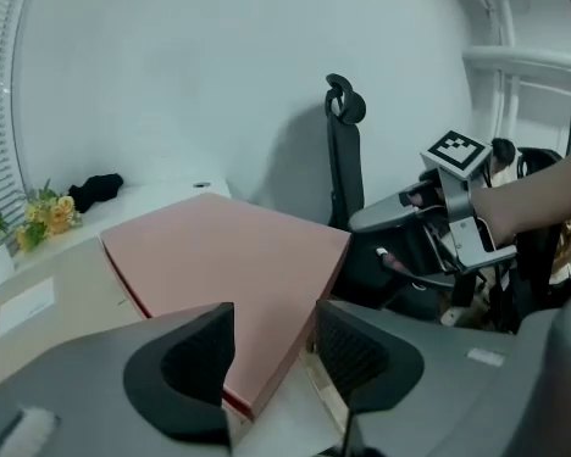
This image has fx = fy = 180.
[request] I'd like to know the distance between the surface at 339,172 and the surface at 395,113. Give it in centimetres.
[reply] about 84 cm
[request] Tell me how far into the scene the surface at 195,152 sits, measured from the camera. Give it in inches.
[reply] about 25 in
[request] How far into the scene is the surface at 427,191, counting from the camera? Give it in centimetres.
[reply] about 17 cm
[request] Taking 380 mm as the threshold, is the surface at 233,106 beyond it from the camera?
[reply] yes
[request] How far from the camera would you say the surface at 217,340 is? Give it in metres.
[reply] about 0.08 m
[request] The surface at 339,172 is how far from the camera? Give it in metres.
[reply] about 0.52 m
